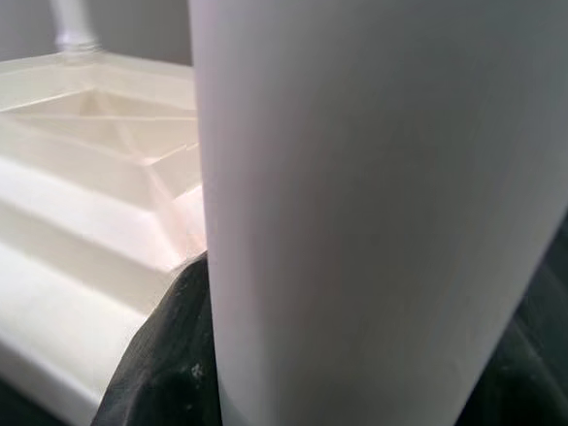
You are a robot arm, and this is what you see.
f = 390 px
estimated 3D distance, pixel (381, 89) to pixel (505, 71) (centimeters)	1.4
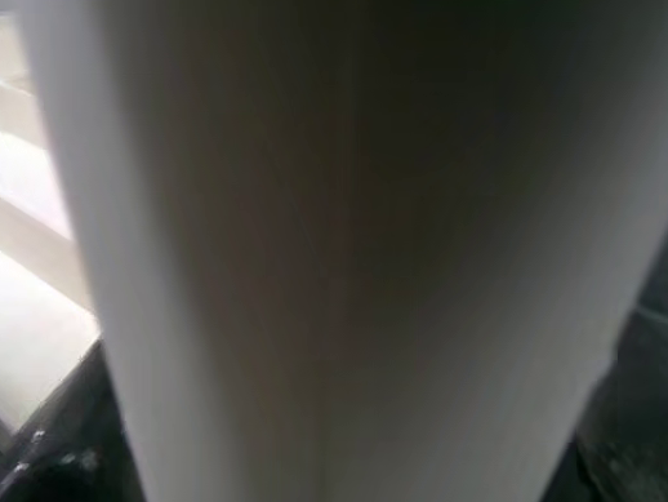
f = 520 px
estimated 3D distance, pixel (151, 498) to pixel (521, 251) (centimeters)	5.3
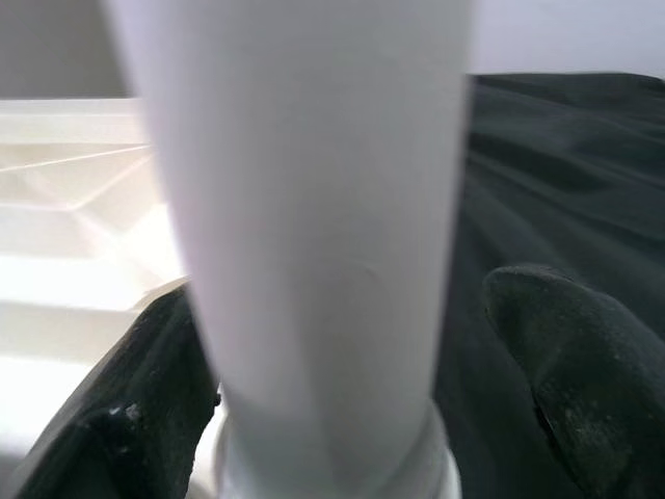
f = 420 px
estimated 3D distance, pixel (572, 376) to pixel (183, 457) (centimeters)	6.5
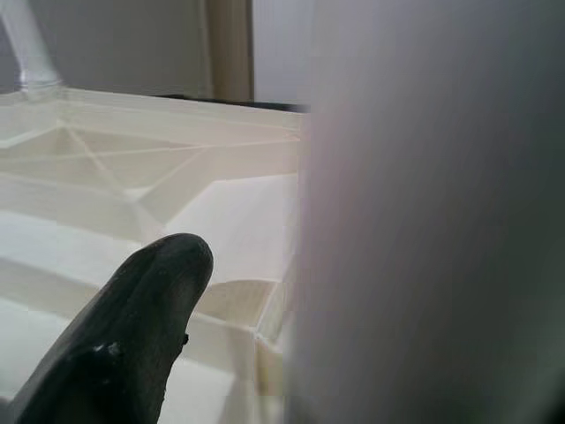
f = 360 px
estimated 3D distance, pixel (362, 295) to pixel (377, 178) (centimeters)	2.4
